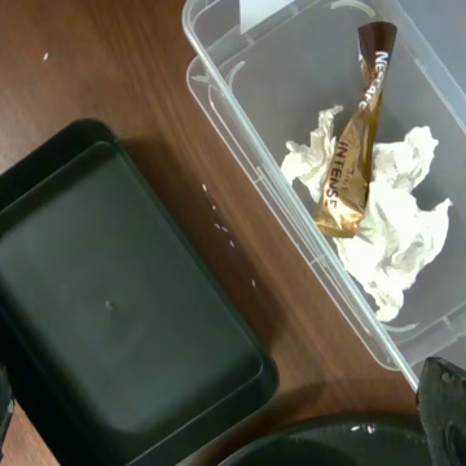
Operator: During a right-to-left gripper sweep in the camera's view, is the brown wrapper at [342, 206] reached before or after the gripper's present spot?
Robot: Before
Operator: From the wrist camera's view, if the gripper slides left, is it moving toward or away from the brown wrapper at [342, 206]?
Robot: Away from
